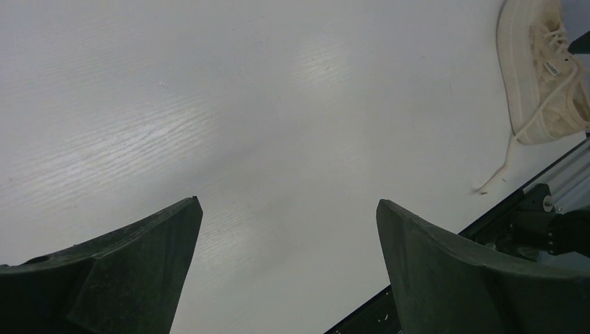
1. From the camera's point of view, which is nearer: point <105, 261> or point <490, 72>? Answer in a sentence.
Checking point <105, 261> against point <490, 72>, the one with less depth is point <105, 261>.
2. closest to cam between point <386, 311> and point <488, 223>? Answer in a sentence.
Looking at point <386, 311> and point <488, 223>, the camera sits closer to point <386, 311>.
3. distance camera point <352, 35>
Answer in a sentence.
From the viewpoint of this photo, point <352, 35> is 15.1 in away.
4. From this vantage point, how far off is point <278, 252>? Answer in a sentence.
Looking through the camera, point <278, 252> is about 14.0 in away.
5. distance from camera to point <395, 46>? Answer in a sentence.
The camera is separated from point <395, 46> by 16.1 in.
6. Point <105, 261> and point <395, 46>: distance? Answer in a sentence.
Measured in 3D, the distance from point <105, 261> to point <395, 46> is 16.7 in.
